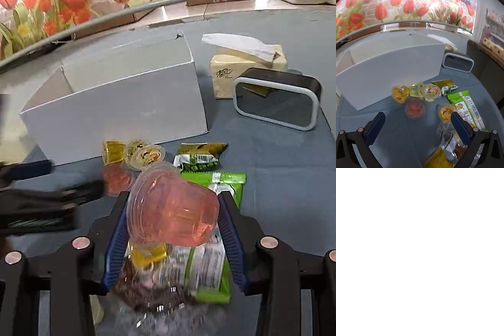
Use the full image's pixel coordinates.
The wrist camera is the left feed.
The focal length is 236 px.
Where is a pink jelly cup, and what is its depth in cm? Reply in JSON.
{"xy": [174, 210], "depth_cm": 10.0}
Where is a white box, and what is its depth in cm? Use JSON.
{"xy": [116, 102], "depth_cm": 32.0}
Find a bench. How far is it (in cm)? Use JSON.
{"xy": [292, 179], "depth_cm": 25.7}
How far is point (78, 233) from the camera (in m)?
0.27
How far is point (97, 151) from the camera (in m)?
0.37
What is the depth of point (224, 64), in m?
0.38
